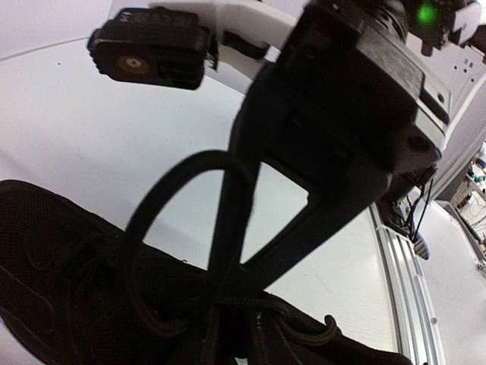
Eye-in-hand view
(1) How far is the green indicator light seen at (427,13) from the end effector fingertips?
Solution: 8.0 inches
